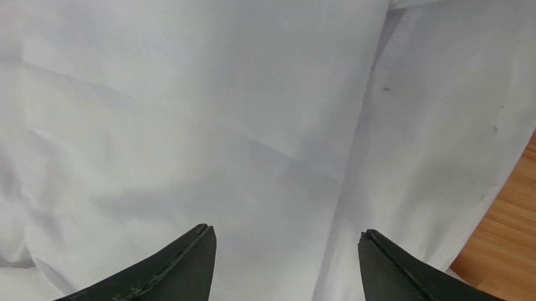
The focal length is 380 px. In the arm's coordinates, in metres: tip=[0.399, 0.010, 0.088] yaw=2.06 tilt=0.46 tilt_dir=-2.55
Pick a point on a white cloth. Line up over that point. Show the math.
White cloth: at (143, 107)
Going straight down, the gripper lands at: (294, 171)
Offset right in the picture: about -0.080 m
Offset up in the picture: about 0.036 m
Picture right, in the arm's axes = (cos(yaw), sin(yaw)) = (cos(2.06), sin(2.06)) = (-0.470, 0.883)
Picture up, in the arm's axes = (-sin(yaw), cos(yaw)) = (-0.883, -0.470)
Move = offset right * picture right + offset up * picture up = -0.080 * (-0.470, 0.883) + 0.036 * (-0.883, -0.470) = (0.006, -0.088) m
Goal = tip + move = (0.399, 0.010) + (0.006, -0.088) = (0.405, -0.078) m
Distance to move = sqrt(0.006^2 + (-0.088)^2) = 0.088 m
Lined up before moving (within 0.02 m)? 0.088 >= 0.02, so no
